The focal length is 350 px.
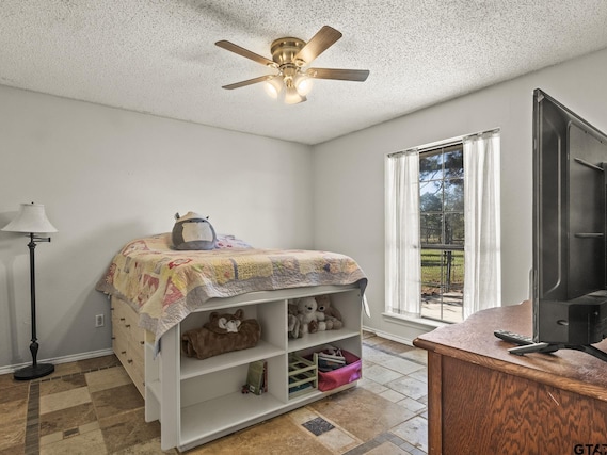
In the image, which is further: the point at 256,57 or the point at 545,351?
the point at 256,57

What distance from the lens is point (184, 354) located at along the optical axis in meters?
2.14

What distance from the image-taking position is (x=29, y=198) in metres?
2.94

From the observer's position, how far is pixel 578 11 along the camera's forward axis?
2055mm

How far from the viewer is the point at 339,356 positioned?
8.70ft

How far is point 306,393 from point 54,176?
285 centimetres

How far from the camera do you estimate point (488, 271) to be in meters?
3.08

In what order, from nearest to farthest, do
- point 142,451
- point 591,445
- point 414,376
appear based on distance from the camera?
point 591,445 → point 142,451 → point 414,376

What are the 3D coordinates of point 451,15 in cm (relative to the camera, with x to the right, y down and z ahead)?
(86, -123, 207)

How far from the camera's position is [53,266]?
3046 mm

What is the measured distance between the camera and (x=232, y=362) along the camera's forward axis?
2.05m

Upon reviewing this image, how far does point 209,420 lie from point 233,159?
9.65 ft

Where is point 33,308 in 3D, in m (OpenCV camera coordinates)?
(-2.19, 0.66, 2.75)

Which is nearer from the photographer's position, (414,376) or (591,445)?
(591,445)

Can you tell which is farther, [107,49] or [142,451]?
[107,49]

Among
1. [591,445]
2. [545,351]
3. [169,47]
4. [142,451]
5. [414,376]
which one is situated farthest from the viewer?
[414,376]

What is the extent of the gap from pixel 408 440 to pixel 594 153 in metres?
1.75

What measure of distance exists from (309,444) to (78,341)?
2442 millimetres

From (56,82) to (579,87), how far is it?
159 inches

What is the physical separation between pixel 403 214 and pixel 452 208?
1.56ft

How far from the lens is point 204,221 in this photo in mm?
3262

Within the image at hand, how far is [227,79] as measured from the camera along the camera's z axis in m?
2.83

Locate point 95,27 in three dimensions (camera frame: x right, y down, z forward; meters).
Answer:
(-1.28, -1.23, 2.10)
